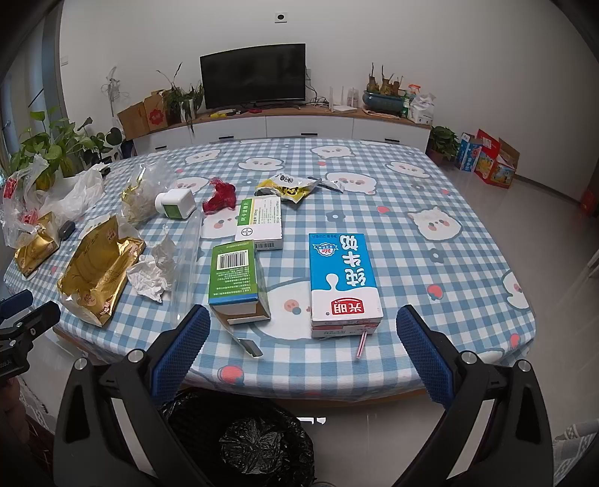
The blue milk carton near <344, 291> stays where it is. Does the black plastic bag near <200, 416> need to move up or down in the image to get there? up
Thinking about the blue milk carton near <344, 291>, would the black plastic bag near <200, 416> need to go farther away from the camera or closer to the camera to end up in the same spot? closer
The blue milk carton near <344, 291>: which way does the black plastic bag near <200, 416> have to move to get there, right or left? right
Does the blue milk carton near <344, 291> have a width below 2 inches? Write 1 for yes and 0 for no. 0
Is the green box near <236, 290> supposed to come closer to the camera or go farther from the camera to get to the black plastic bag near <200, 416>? farther
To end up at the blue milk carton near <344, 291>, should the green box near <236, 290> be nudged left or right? right
